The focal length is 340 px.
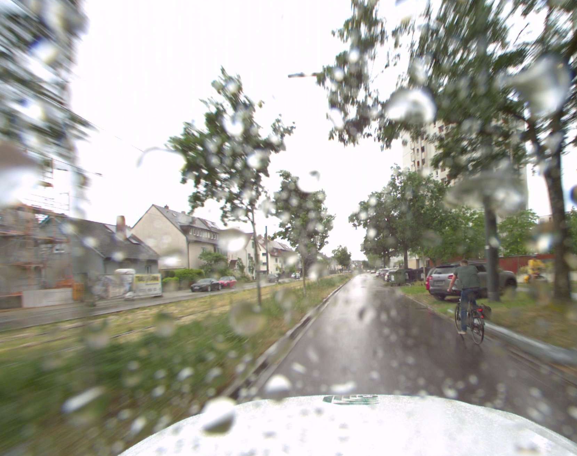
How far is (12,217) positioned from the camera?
94.1 ft

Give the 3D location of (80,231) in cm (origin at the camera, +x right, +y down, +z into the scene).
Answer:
(-1990, 57, 3729)

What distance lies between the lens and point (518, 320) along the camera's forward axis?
633cm

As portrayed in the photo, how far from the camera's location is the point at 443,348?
5847 mm

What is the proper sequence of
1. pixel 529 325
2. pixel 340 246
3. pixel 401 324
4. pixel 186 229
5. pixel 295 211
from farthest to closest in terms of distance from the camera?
pixel 340 246 → pixel 186 229 → pixel 295 211 → pixel 401 324 → pixel 529 325

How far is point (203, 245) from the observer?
56774 mm

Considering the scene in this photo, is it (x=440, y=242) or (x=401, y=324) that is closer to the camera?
(x=401, y=324)

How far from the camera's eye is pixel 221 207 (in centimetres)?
924

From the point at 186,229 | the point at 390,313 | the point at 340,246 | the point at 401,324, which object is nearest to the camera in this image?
the point at 401,324

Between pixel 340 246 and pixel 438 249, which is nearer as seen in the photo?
pixel 438 249

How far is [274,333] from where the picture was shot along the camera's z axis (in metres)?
7.66

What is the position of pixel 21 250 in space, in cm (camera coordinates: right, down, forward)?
(-1734, 169, 2583)

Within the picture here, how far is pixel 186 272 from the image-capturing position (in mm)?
43241

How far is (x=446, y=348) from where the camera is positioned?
19.0 feet

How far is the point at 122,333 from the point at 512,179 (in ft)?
39.9

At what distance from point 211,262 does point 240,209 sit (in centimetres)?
4373

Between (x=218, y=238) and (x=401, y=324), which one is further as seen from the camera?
(x=218, y=238)

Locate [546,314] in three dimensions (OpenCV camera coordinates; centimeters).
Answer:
(554, 181, 628)

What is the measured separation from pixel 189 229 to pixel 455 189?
160ft

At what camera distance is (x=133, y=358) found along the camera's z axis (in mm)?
4989

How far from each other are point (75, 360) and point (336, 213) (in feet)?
60.1

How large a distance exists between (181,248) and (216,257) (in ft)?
15.5

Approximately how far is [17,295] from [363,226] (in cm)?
2452
